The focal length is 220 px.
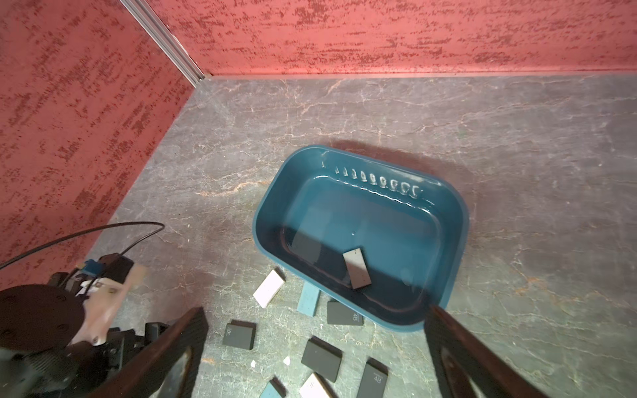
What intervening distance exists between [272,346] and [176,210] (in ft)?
1.050

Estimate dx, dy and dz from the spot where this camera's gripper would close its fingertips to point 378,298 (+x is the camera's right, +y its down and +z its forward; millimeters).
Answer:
(79, 70, 184)

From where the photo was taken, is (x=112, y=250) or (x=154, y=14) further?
(x=154, y=14)

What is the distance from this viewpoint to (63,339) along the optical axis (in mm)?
173

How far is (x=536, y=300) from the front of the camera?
0.783 ft

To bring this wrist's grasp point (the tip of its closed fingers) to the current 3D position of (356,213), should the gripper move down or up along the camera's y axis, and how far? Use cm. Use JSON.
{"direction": "up", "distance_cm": 2.5}

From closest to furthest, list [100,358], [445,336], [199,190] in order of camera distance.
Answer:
[445,336], [100,358], [199,190]

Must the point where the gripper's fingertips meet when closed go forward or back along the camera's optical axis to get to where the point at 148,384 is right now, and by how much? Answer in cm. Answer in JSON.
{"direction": "back", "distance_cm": 2.9}

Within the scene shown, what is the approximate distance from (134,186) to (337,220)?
50.8 centimetres

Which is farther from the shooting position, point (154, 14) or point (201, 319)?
point (154, 14)

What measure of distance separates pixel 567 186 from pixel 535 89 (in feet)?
0.506

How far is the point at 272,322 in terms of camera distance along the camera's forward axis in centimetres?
31.2

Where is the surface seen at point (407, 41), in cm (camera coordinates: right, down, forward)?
(16.5, -25.3, 39.5)

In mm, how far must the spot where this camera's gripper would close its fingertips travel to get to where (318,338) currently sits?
226

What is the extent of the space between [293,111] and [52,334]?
431 millimetres

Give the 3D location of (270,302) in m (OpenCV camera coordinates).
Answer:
(-0.063, 0.145, 0.323)

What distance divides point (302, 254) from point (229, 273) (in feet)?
0.421

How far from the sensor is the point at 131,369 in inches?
2.53

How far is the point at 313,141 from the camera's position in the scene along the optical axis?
1.390 ft

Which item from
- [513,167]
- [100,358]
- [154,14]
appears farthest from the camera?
[154,14]

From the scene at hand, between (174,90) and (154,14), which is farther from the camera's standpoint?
(174,90)

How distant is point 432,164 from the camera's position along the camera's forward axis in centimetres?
33.5

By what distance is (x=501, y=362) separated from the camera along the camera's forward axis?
6.5 cm

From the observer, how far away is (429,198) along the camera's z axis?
0.284 meters

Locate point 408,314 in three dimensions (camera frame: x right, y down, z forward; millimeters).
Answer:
(107, 126, 252)

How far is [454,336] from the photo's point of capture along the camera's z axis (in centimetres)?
7.5

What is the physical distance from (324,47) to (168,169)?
43.3cm
